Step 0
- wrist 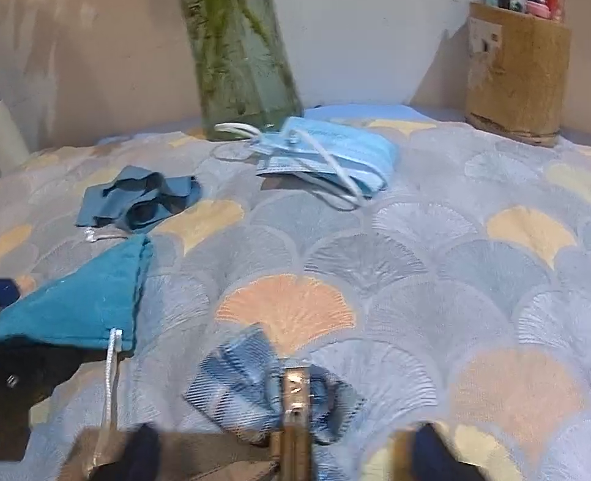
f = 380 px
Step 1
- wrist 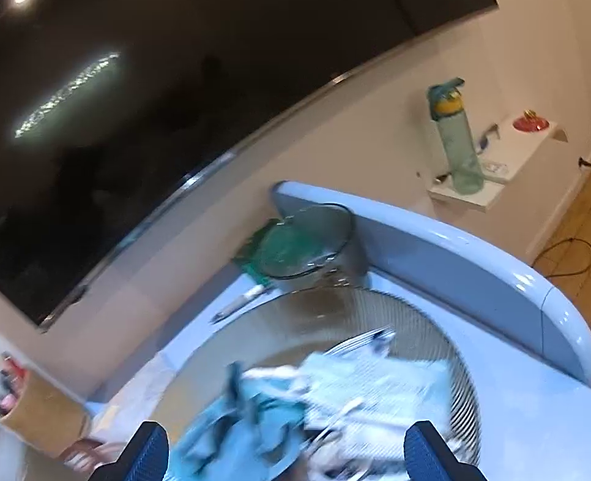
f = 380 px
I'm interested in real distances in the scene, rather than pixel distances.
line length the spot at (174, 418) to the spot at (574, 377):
35 cm
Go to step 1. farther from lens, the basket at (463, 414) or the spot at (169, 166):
the spot at (169, 166)
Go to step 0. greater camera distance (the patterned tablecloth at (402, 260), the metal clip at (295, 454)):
the patterned tablecloth
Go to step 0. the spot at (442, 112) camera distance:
34 cm
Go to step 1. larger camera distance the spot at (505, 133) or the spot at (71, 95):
the spot at (505, 133)
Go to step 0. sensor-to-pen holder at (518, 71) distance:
24 cm
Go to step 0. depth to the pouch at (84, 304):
15 cm
